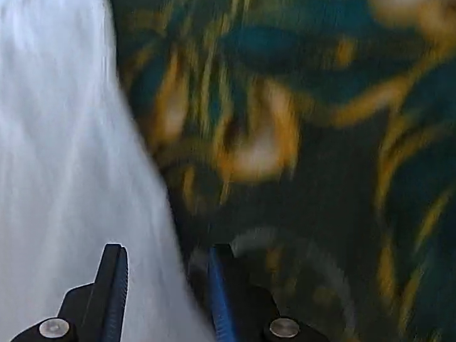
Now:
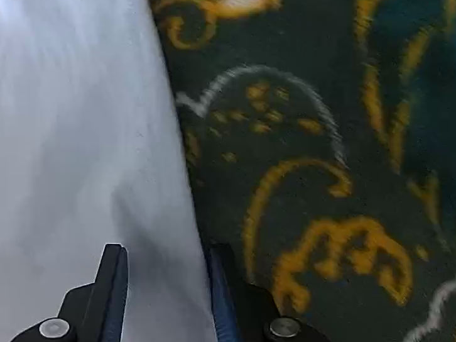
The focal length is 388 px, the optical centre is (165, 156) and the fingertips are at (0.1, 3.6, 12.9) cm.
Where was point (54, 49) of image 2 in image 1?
[59, 183]
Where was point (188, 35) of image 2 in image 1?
[201, 191]
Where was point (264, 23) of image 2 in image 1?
[281, 188]
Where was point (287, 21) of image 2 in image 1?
[305, 186]
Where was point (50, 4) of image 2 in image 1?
[50, 127]
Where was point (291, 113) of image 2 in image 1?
[307, 283]
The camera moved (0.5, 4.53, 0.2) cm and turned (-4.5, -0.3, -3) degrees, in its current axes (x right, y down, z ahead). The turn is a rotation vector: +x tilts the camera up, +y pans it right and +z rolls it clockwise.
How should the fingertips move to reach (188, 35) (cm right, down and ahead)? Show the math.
Same point in image 1: (201, 191)
Lens distortion: small
With the camera's turn undone = (201, 191) rotated by (4.5, 0.3, 3) degrees = (202, 162)
Disparity in y = 162 - 35 = 127 px
Pixels from centre = 162 - 156 = 6 px
Depth = (focal length · move down - pixels from centre · move ahead) / disparity = (388 · 4.53 - 6 · 0.2) / 127 = (1757.64 - 1.2) / 127 = 1756.44 / 127 = 13.8 cm
Right of the camera ≈ 0.9 cm
Down from the camera ≈ -4.5 cm
From the fingertips = (right, down, depth) - fingertips = (0.9, -4.5, 13.8) - (0.1, 3.6, 12.9) = (0.8, -8.1, 0.9) cm
Between the fingers? no
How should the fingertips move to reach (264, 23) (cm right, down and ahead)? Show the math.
Same point in image 1: (281, 188)
Lens distortion: large, but it has little effect on this depth
With the camera's turn undone = (281, 188) rotated by (4.5, 0.3, 3) degrees = (282, 164)
Disparity in y = 164 - 23 = 141 px
Pixels from centre = 164 - 156 = 8 px
Depth = (focal length · move down - pixels from centre · move ahead) / disparity = (388 · 4.53 - 8 · 0.2) / 141 = (1757.64 - 1.6) / 141 = 1756.04 / 141 = 12.5 cm
Right of the camera ≈ 3.4 cm
Down from the camera ≈ -4.6 cm
From the fingertips = (right, down, depth) - fingertips = (3.4, -4.6, 12.5) - (0.1, 3.6, 12.9) = (3.3, -8.2, -0.4) cm
Between the fingers? no
